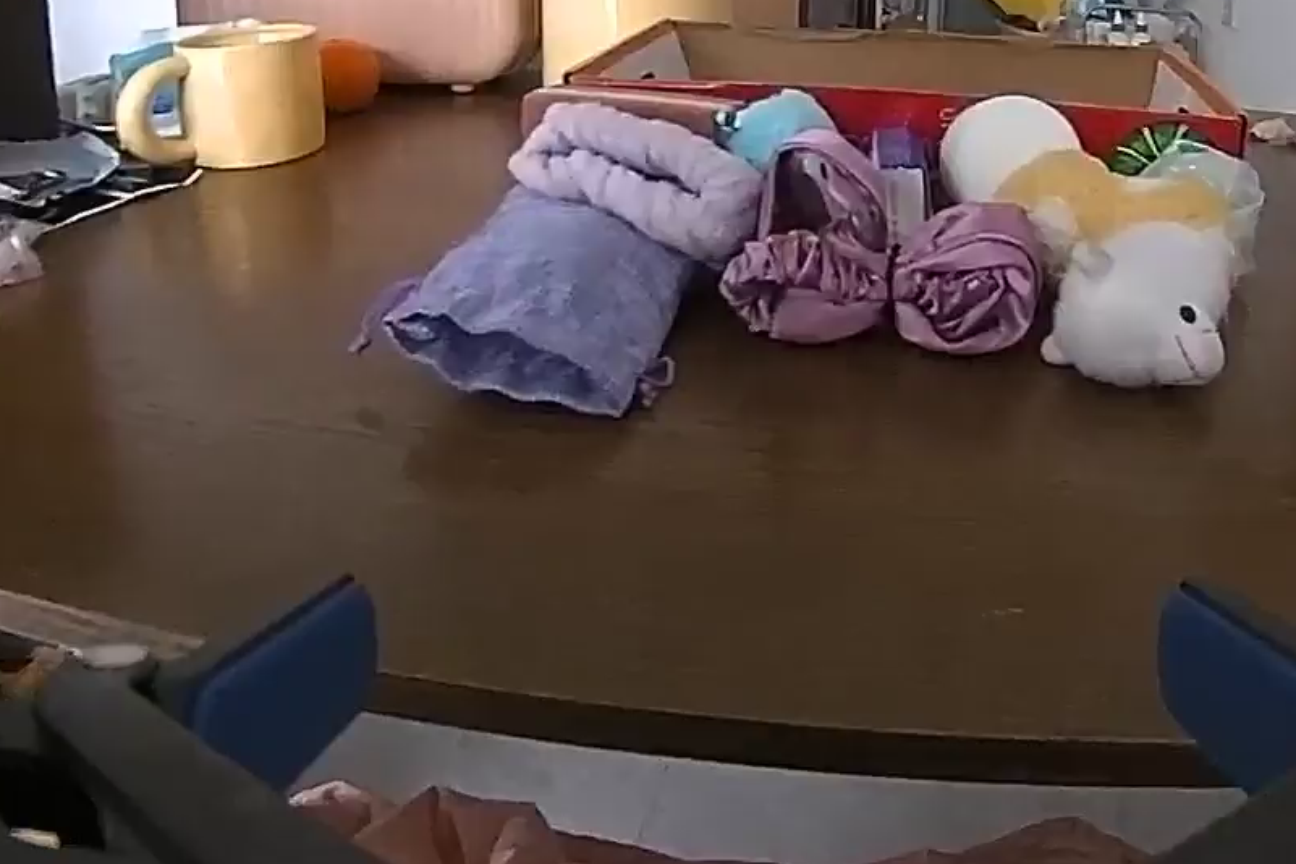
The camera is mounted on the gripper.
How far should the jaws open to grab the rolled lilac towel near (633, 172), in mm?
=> About 44 millimeters.
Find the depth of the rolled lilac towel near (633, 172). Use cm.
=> Around 46.3 centimeters.
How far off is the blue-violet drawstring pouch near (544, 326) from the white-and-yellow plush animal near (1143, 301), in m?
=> It's about 0.200 meters.
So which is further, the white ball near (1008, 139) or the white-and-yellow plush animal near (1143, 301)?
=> The white ball sits farther back.
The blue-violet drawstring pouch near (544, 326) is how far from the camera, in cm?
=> About 38.4 centimeters from the camera.
